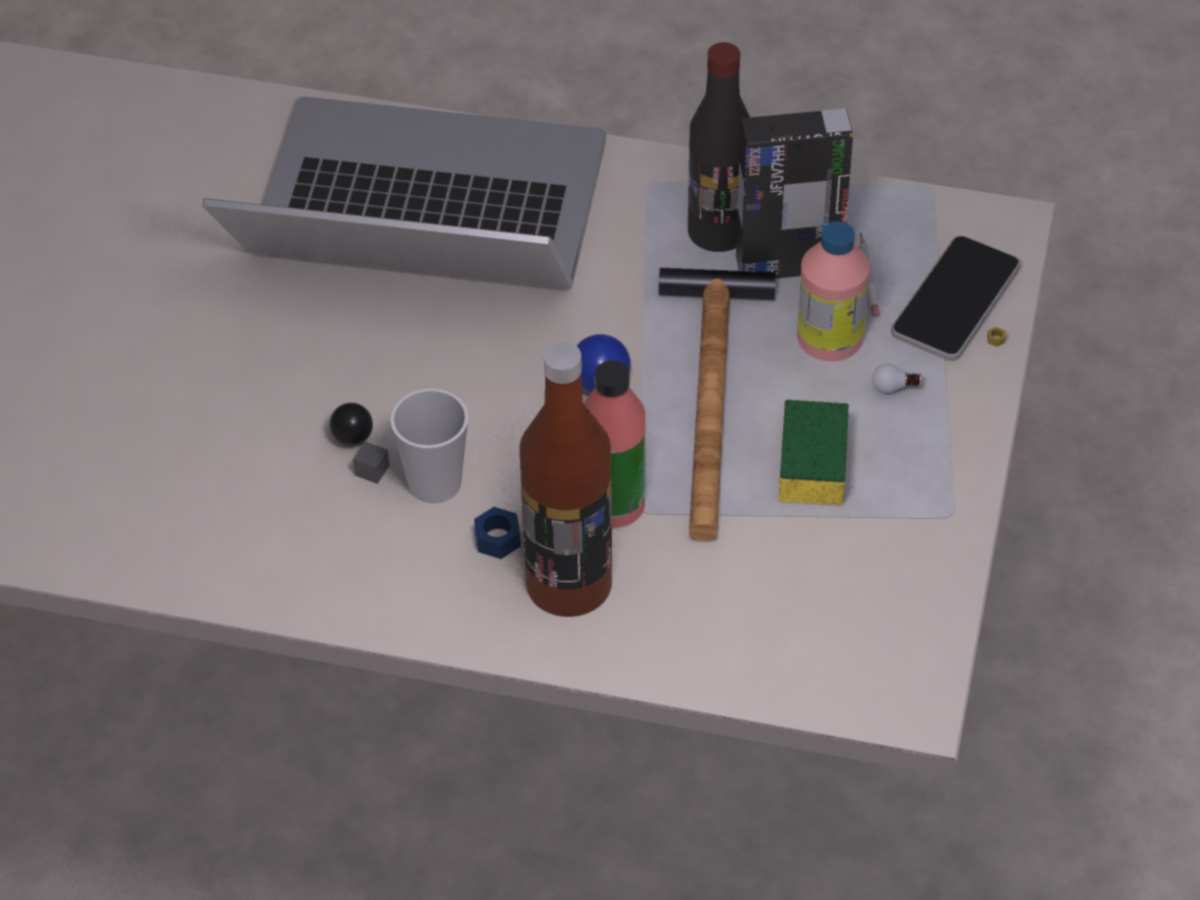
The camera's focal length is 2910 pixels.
Query: Give the 3D distance separating the bulb located at (893, 378) and the bottle located at (622, 437).
Result: 0.31m
Query: Compute the depth of the bulb located at (893, 378) in camera coordinates.
Result: 2.67m
Query: More than 1m between the camera and the bottle located at (622, 437)?
Result: Yep
Query: the nut located at (493, 523) further than 1.4m from cam
Result: Yep
Query: Work out whether point (1137, 547) or point (526, 436) is the more distant one.
Result: Point (1137, 547)
Query: distance from the sponge located at (814, 452) to point (526, 436)?
Result: 0.32m
Query: Give the 3D distance separating point (375, 65) and the nut located at (493, 523).
Result: 1.45m
